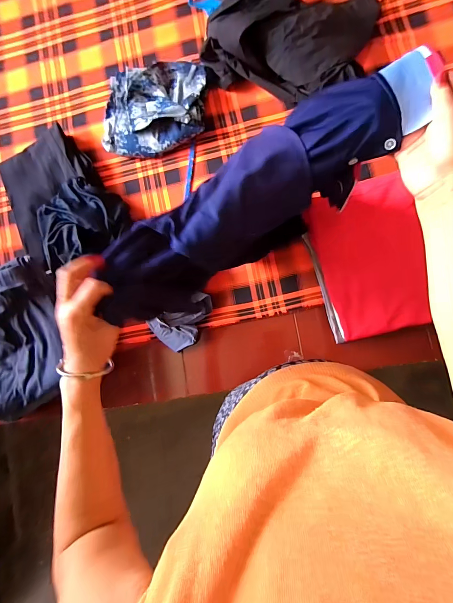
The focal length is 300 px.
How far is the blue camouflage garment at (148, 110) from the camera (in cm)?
82.3
